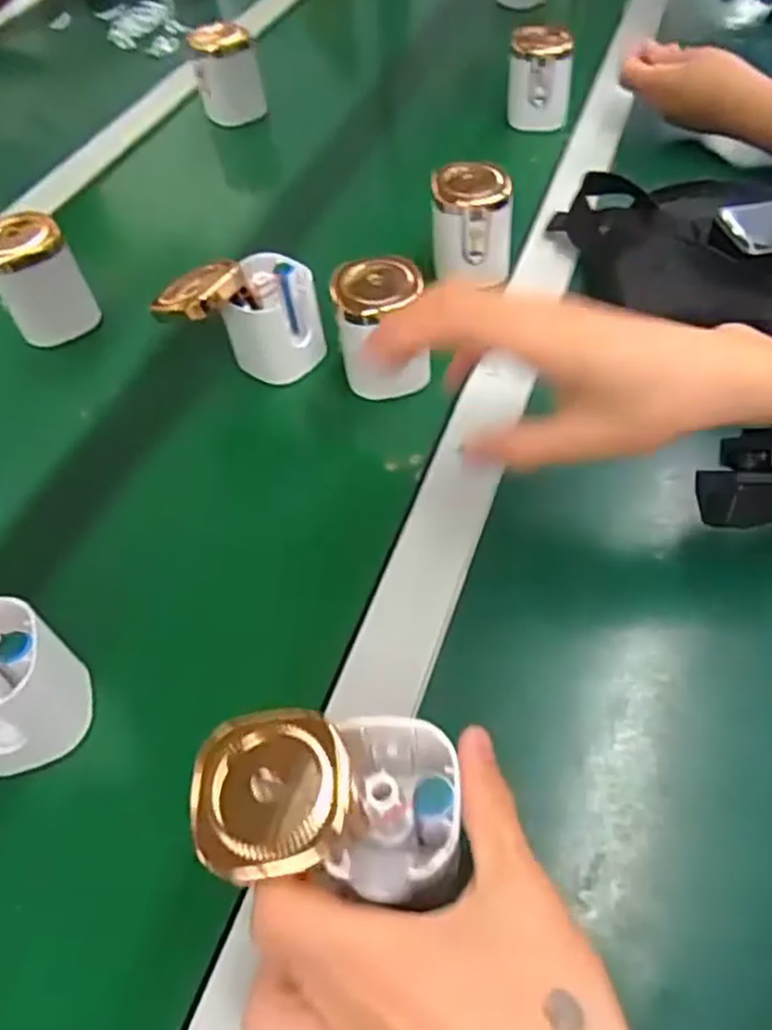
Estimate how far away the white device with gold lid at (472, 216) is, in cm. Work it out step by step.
Endpoints: (475, 161), (475, 283)
Real size ≈ 9.0 cm
Size in the image = 283 - 161 = 122 px
Focal length ≈ 740 px
Depth = focal length × real size / size in the image = 740 × 9.0 / 122 = 54.6 cm
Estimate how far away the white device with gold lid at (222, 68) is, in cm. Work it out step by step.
Endpoints: (215, 22), (241, 128)
Real size ≈ 10.7 cm
Size in the image = √((241 - 215)² + (128 - 22)²) = 109 px
Depth = focal length × real size / size in the image = 740 × 10.7 / 109 = 72.6 cm
